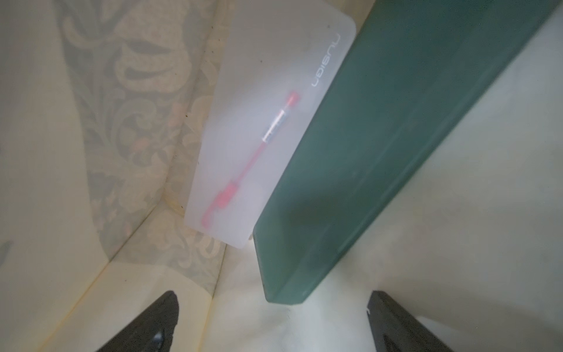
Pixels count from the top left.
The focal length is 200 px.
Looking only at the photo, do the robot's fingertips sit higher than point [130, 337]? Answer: Yes.
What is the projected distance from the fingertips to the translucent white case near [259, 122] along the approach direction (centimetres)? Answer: Close to 8.1 cm.
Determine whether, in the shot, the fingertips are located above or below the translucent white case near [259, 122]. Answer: In the shot, the fingertips are below the translucent white case near [259, 122].
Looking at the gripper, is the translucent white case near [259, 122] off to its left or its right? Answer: Looks like left.
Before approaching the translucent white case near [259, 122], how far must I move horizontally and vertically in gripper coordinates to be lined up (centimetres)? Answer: It's 1.2 cm left and 6.2 cm up in the gripper's frame.
